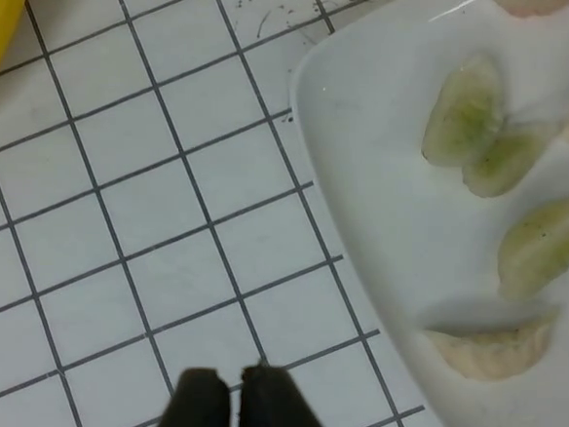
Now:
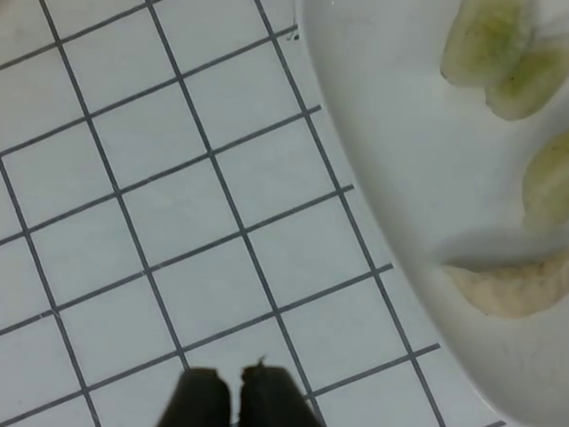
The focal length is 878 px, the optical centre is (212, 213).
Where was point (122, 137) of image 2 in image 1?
[128, 208]
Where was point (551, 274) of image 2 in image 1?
[525, 339]
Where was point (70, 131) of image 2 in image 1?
[80, 201]
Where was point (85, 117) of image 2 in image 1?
[94, 189]
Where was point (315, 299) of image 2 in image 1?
[306, 362]
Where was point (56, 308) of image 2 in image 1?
[61, 368]
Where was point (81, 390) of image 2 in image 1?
out of view
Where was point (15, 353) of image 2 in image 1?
[21, 411]
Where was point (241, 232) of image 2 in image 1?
[237, 298]
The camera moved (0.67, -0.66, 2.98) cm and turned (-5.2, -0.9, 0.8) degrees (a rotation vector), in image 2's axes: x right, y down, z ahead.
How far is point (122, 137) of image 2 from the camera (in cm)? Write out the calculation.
Same point in image 1: (128, 208)
Lens distortion: small
Without the rotation = (128, 208) rotated by (5.2, 0.9, -0.8) degrees = (141, 129)
Parallax in x = 141 - 122 = 19 px
Pixels from centre = 141 - 212 = -71 px
Depth = (focal length × move right - pixels from centre × move ahead) / parallax = (878 × 0.67 - (-71) × 2.98) / 19 = (588.26 - (-211.58)) / 19 = 799.84 / 19 = 42.1 cm
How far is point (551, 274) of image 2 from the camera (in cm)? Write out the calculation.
Same point in image 1: (525, 339)
Lens distortion: small
Without the rotation = (525, 339) rotated by (5.2, 0.9, -0.8) degrees = (539, 255)
Parallax in y = 255 - 274 = -19 px
Pixels from centre = 255 - 213 = 42 px
Depth = (focal length × move down - pixels from centre × move ahead) / parallax = (878 × (-0.66) - 42 × 2.98) / (-19) = (-579.48 - 125.16) / (-19) = -704.64 / (-19) = 37.1 cm
